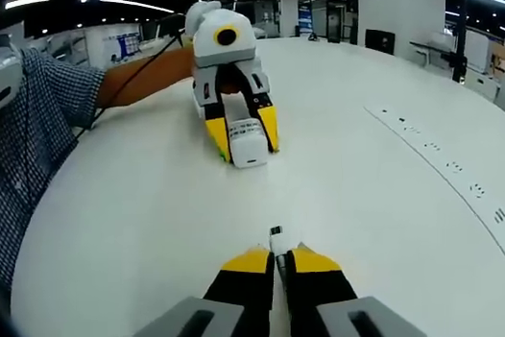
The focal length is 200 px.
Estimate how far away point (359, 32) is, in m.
2.730
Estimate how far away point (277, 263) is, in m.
0.110
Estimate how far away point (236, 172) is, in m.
0.202
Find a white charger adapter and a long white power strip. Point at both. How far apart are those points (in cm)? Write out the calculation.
White charger adapter: pixel (248, 137), depth ≈ 19.1 cm
Long white power strip: pixel (433, 146), depth ≈ 22.0 cm
Offset across the image ≈ 24.2 cm
Depth offset = 22.0 - 19.1 = 2.9 cm
Distance = sqrt(offset across the image^2 + depth offset^2) = sqrt(24.2^2 + 2.9^2) = 24.4 cm
